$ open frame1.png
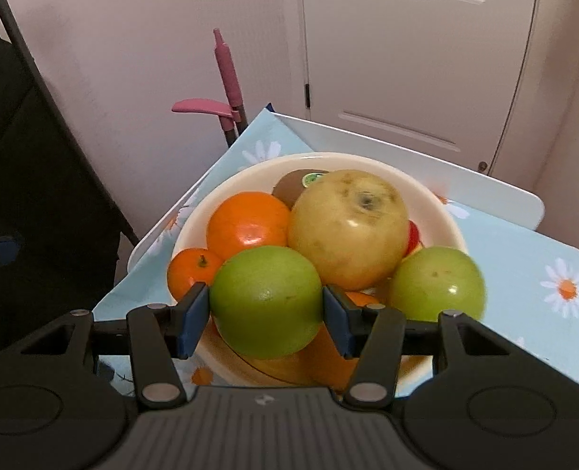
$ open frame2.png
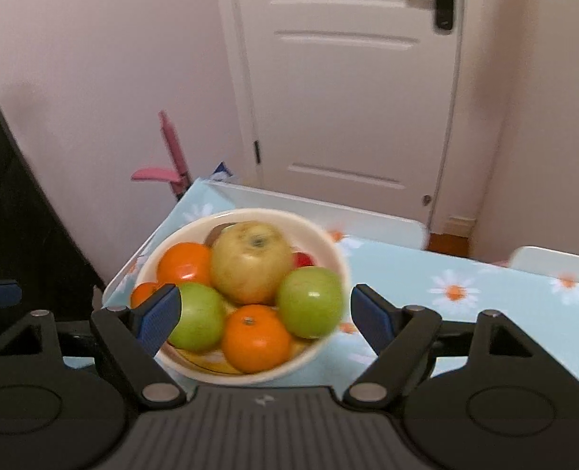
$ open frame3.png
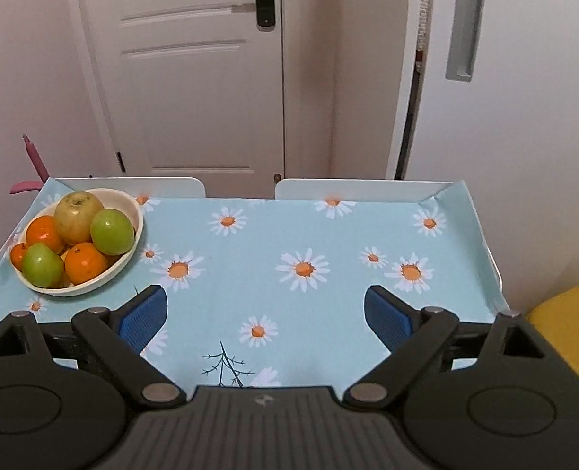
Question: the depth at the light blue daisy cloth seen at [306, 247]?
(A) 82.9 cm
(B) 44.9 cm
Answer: (B) 44.9 cm

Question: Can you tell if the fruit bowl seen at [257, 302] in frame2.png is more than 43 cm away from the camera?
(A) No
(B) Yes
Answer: (A) No

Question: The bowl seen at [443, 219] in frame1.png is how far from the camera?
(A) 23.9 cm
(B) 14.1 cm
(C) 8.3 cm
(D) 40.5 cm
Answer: (A) 23.9 cm

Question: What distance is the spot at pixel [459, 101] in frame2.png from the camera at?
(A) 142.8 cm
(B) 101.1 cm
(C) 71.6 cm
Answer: (B) 101.1 cm

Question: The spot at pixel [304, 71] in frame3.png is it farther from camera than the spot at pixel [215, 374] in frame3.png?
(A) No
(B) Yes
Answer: (B) Yes

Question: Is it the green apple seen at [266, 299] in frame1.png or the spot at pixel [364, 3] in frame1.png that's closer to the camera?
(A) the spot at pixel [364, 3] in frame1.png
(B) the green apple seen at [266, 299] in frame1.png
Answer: (B) the green apple seen at [266, 299] in frame1.png

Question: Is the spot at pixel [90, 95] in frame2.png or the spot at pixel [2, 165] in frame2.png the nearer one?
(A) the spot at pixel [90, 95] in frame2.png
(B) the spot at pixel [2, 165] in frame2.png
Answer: (B) the spot at pixel [2, 165] in frame2.png

